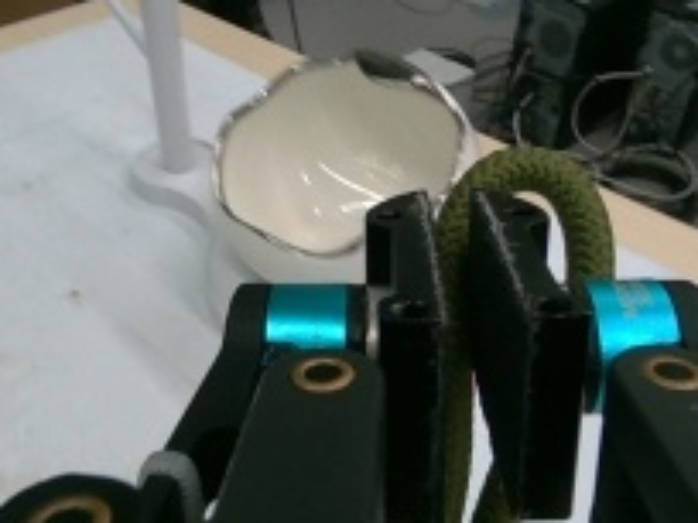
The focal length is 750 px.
Operator: Measure how far the surface at (627, 288) and the surface at (532, 22) are from each other. (in centimetres)
Robot: 167.8
Operator: Measure how far the surface at (1, 152) and the surface at (83, 309) are from each other. (in centimetres)
Robot: 18.0
Operator: Measure how far the surface at (655, 76) and the surface at (5, 439) are from each other. (in centimetres)
Robot: 165.3
Operator: Work out how far the surface at (83, 309) is from the camera's viewpoint. (in centimetres)
Robot: 39.5
